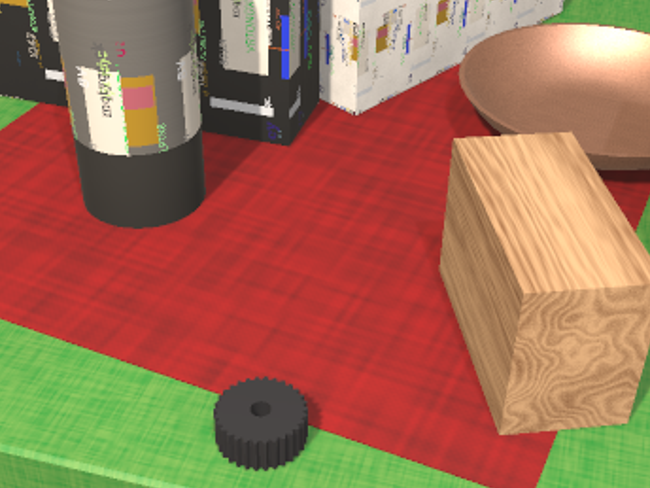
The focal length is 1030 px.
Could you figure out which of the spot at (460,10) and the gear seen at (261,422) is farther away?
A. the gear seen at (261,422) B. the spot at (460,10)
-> B
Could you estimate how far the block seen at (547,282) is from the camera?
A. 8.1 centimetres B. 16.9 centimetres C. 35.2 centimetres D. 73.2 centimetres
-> C
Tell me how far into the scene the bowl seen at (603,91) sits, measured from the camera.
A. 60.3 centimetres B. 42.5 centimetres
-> A
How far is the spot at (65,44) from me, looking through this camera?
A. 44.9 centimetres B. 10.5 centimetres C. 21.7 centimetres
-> A
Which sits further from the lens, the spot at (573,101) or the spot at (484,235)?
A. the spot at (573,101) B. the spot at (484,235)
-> A
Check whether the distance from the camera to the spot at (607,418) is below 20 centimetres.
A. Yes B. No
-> B
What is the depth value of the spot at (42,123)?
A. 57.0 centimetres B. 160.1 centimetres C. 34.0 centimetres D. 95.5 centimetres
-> A
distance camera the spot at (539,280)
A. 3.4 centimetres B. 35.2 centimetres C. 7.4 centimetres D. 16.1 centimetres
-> B
